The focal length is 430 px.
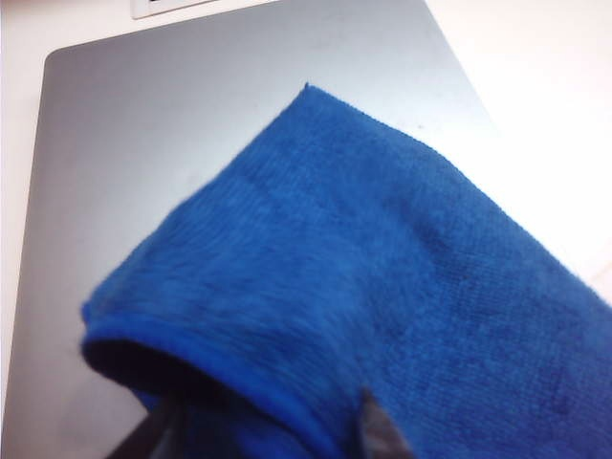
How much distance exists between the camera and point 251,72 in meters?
0.241

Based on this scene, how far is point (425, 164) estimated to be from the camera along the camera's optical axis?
0.178 metres

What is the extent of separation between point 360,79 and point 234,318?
0.519ft

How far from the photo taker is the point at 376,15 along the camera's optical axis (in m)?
0.255

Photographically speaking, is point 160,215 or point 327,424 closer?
point 327,424

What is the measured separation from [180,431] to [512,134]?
0.213m

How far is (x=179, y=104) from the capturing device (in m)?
0.234

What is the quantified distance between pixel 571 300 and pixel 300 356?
9.9cm

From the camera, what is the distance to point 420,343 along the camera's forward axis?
146 mm

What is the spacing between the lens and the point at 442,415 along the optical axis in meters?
0.134

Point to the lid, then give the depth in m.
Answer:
(144, 143), 0.222 m

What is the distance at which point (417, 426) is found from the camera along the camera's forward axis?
0.131 m

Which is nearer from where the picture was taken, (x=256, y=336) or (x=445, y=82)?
(x=256, y=336)

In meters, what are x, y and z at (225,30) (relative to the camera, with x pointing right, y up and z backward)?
(-0.053, 0.119, -0.260)

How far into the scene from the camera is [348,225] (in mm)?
165

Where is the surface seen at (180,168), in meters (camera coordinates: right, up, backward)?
(-0.065, 0.030, -0.212)

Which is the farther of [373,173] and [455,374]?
[373,173]

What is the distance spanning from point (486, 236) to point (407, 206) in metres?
0.031

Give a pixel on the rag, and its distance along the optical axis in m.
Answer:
(382, 288), 0.153 m
